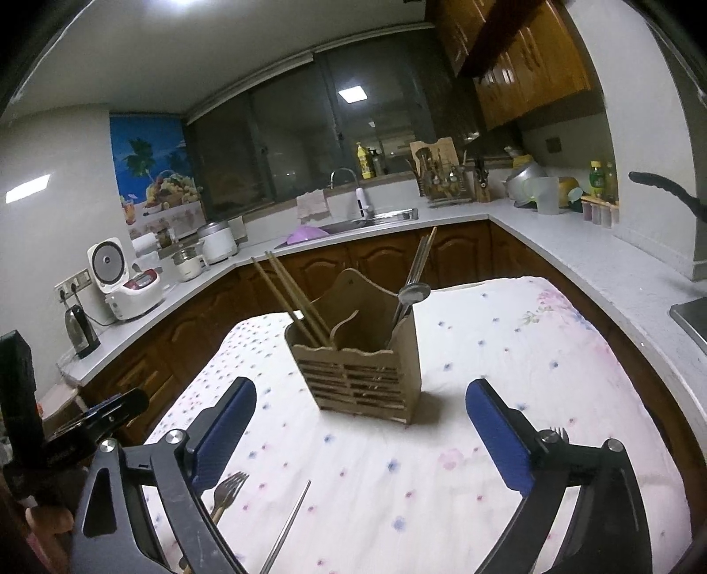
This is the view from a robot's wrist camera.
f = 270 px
1. Find the distance between the wooden utensil holder at pixel 358,375 and the camera. I need it in meters. A rough figure will do.
0.31 m
2. What is the distance between the camera and the fork at pixel 228,492 in meters? A rough figure will do.
0.25 m
3. Camera-to-point at 213,198 range in meters? A rough figure will do.
2.06 m
4. please estimate depth for the point at 277,185
I need it in meters. A rough figure will do.
1.96 m
5. If I'm looking through this camera, how far away is the point at 490,175 in meters? A rough figure will do.
1.45 m
6. Give the depth of the point at 490,416 relative to the camera. I need it in meters. A rough figure will do.
0.09 m
7. what depth is the point at 545,457 at
I need it in meters. A rough figure will do.
0.06 m
